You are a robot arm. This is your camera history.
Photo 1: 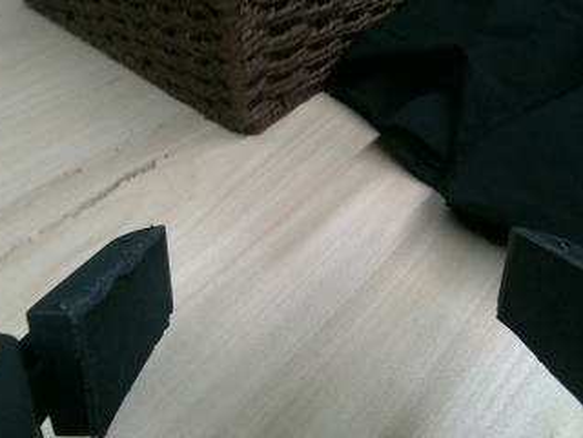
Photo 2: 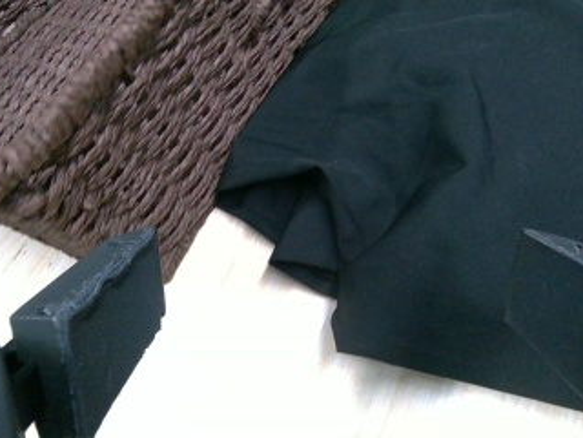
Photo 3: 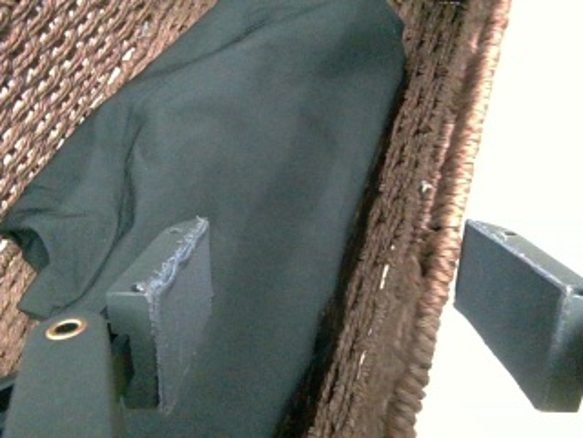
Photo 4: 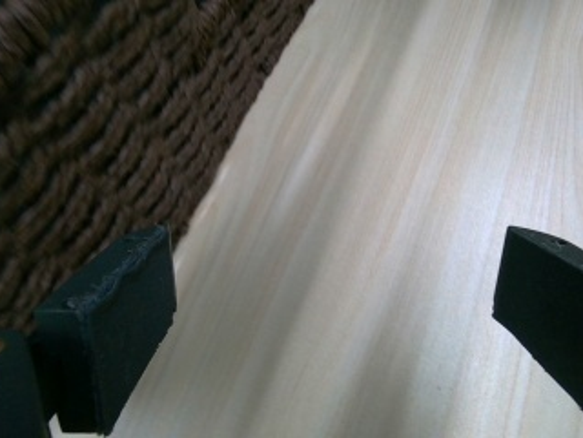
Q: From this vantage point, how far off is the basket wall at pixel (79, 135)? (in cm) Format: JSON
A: {"answer_cm": 11.6}
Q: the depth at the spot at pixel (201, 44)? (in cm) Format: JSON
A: {"answer_cm": 15.6}
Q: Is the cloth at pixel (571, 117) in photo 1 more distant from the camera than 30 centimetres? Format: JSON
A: {"answer": false}
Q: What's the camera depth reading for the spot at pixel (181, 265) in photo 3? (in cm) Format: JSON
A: {"answer_cm": 8.1}
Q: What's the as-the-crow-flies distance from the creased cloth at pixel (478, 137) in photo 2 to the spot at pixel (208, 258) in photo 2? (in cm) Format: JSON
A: {"answer_cm": 15.7}
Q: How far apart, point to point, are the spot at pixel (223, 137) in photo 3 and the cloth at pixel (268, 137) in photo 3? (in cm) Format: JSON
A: {"answer_cm": 2.6}
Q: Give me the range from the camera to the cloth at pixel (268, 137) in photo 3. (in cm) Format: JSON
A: {"answer_cm": 22.7}
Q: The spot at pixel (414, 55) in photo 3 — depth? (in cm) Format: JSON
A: {"answer_cm": 29.2}
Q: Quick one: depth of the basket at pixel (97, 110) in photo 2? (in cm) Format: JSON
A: {"answer_cm": 14.2}
